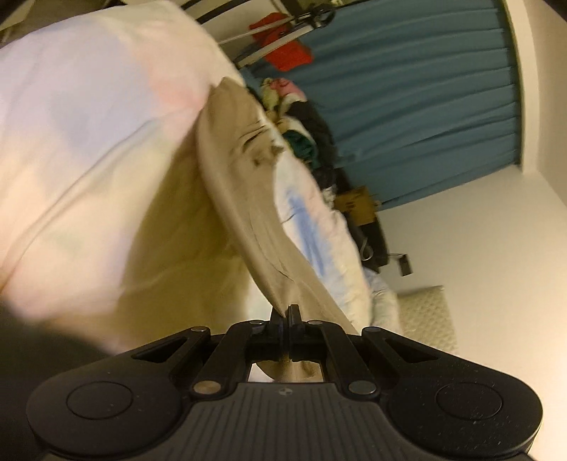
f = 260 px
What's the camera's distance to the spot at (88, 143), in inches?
Approx. 8.6 in

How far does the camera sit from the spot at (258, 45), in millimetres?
Approx. 1011 mm

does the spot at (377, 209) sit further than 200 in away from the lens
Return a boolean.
False

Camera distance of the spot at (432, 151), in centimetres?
Approx. 188.2 cm

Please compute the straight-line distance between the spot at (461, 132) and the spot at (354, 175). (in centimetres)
Approx. 103.7 cm

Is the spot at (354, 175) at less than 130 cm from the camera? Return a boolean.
False

